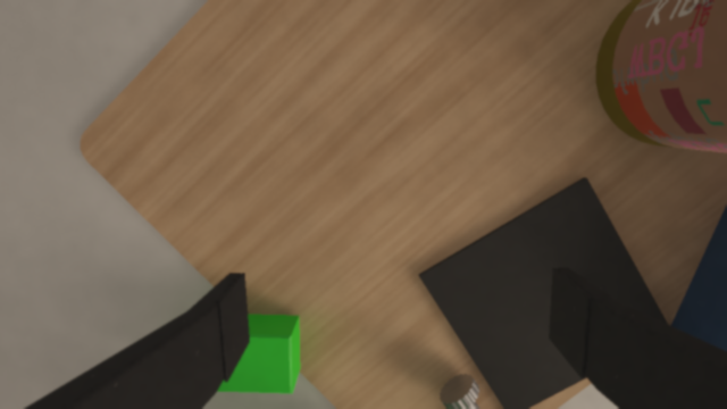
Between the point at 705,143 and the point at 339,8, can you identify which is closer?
the point at 705,143

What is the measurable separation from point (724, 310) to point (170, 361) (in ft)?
0.72

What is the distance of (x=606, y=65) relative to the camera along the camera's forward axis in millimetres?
189

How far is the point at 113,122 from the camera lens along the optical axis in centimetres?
20.8

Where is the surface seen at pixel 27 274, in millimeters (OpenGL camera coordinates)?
(-169, -35, -226)

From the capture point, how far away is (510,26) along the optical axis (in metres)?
0.20

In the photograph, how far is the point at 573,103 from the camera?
0.659 ft

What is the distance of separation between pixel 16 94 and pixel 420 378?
0.777 feet

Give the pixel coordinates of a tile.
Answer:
(517,286)

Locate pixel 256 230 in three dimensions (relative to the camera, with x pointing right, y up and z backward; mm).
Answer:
(-52, -12, -216)

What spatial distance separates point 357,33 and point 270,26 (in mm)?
38

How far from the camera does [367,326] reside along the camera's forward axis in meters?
0.22

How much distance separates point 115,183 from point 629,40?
230 millimetres

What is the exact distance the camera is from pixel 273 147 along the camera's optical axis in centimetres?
20.8

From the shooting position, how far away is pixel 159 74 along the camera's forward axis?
20.4 cm

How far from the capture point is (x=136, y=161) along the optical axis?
0.694 feet

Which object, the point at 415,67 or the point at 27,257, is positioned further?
the point at 27,257

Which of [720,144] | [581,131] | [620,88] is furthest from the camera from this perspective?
[581,131]

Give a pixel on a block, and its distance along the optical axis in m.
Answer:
[268, 357], 0.203 m
